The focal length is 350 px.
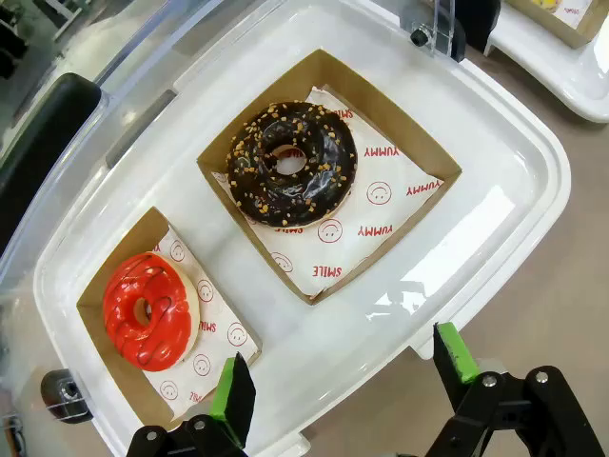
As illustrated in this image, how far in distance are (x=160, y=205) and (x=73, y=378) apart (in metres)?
0.196

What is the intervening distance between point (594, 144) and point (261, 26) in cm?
31.3

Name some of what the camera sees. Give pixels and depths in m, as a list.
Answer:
- red-glazed donut [148,310]: 0.244 m

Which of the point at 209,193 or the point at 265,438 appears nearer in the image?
the point at 265,438

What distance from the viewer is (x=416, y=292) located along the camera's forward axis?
0.743 ft

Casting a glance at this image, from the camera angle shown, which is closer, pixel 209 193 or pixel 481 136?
pixel 481 136

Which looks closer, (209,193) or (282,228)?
(282,228)

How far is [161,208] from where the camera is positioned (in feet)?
0.923

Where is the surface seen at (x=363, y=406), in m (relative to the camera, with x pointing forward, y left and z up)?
(0.229, -0.044, -0.127)

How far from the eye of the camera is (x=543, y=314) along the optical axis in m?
0.206

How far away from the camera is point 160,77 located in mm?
277

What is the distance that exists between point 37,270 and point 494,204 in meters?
0.449

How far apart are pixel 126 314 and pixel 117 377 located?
66 mm

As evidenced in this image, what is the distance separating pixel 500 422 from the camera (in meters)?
0.080

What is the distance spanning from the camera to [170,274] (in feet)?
0.791

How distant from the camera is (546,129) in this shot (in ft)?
0.646

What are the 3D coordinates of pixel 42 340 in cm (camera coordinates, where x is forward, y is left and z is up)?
(30.4, 30.2, -12.4)

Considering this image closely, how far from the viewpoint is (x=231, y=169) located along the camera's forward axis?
237 mm
